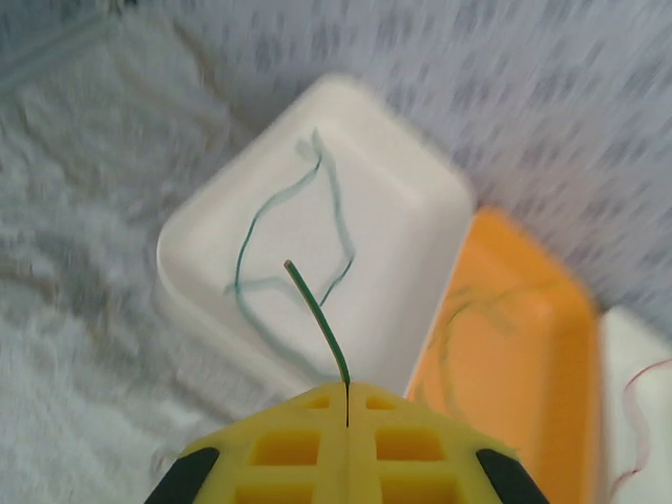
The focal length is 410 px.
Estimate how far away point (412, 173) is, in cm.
56.8
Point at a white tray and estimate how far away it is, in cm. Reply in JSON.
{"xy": [406, 205], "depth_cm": 58.1}
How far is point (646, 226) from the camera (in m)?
0.53
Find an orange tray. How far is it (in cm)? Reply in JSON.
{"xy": [509, 366], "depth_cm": 55.1}
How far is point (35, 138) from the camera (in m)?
0.38
